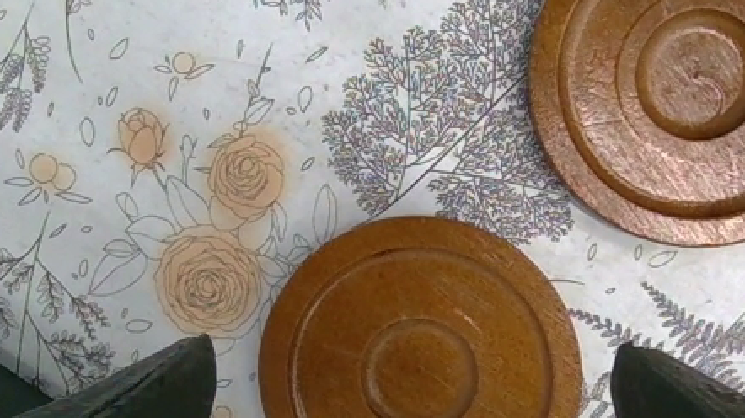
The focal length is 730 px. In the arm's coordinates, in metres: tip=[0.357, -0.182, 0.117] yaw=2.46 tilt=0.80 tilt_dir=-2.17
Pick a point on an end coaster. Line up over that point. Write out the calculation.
End coaster: at (422, 380)
Going straight down, the gripper lands at: (439, 307)
Error right in the picture ≈ -0.006 m
Error up in the picture ≈ -0.026 m
Picture right, in the arm's axes = (cos(yaw), sin(yaw)) = (cos(2.46), sin(2.46)) = (-0.777, 0.630)
Picture up, in the arm's axes = (-sin(yaw), cos(yaw)) = (-0.630, -0.777)
Move = error right · picture right + error up · picture up = -0.006 · (-0.777, 0.630) + (-0.026) · (-0.630, -0.777) = (0.021, 0.016) m
Goal = tip + move = (0.357, -0.182) + (0.021, 0.016) = (0.378, -0.166) m
Distance to move = √(0.021² + 0.016²) = 0.026 m
Lined up before the move (within 0.02 m)? 0.026 ≥ 0.02, so no
